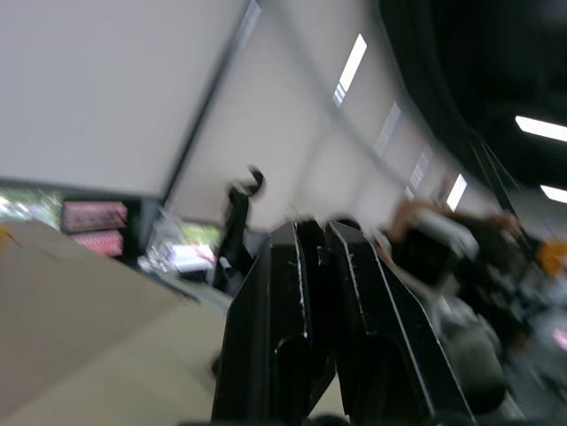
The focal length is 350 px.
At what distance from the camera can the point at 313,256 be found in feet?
0.258

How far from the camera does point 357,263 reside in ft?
0.228

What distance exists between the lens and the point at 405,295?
66mm

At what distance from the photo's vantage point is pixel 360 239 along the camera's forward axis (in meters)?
0.076
